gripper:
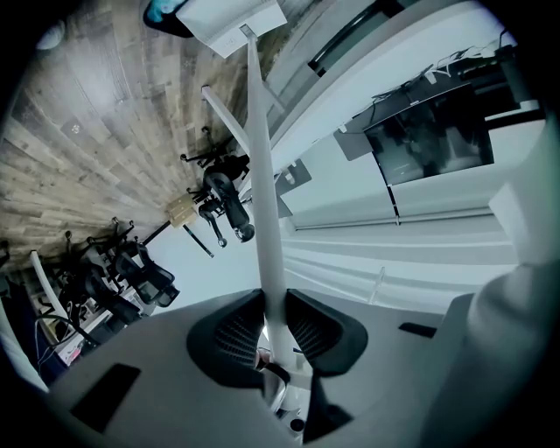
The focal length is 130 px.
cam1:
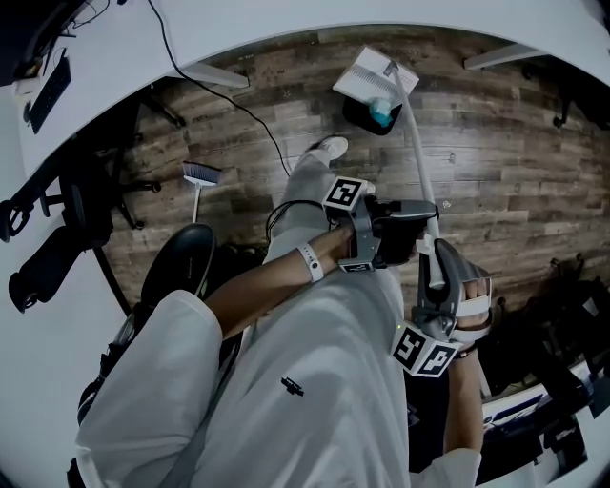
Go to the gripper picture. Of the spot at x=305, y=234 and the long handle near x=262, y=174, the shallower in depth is the long handle near x=262, y=174.
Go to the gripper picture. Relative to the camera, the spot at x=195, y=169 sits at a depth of 158cm.
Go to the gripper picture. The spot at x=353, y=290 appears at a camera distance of 108cm.
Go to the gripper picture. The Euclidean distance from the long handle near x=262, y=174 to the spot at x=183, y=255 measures 315cm.
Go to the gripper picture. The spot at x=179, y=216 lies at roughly 198cm from the camera.
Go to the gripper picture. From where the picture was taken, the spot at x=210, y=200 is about 219cm away.
